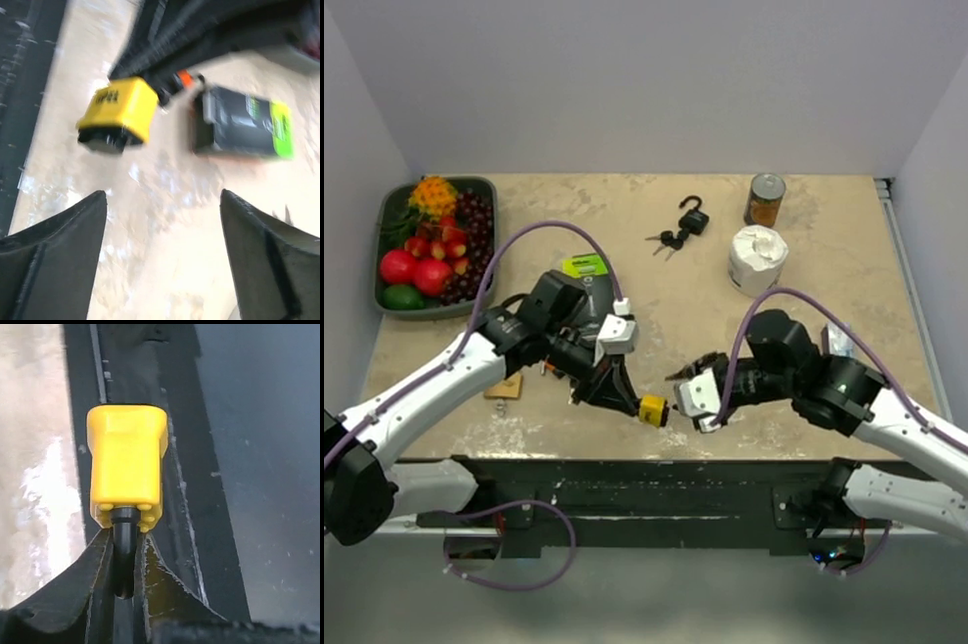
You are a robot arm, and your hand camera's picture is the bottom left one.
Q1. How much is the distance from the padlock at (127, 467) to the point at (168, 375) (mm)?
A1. About 316 mm.

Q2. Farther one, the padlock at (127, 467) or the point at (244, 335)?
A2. Looks like the point at (244, 335).

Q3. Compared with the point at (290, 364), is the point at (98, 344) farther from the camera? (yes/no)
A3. no

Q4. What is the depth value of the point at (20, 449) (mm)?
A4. About 329 mm.

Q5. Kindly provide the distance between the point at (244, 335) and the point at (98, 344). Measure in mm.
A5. My estimate is 204 mm.

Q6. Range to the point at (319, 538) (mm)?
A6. The depth is 442 mm.

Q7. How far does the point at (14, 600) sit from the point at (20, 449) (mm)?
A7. 126 mm

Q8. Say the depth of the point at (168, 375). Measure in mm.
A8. Somewhere near 417 mm.

